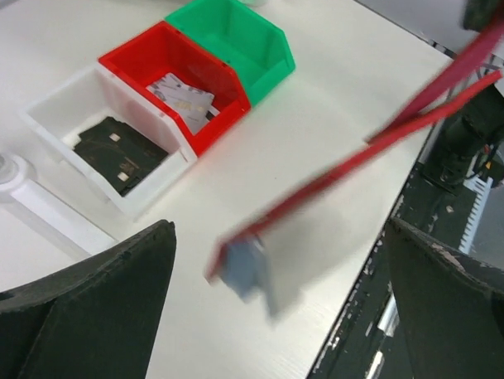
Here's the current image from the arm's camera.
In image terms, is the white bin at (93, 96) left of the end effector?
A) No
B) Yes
B)

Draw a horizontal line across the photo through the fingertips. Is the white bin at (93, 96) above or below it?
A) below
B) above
B)

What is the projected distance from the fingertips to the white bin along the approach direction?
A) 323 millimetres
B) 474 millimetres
A)

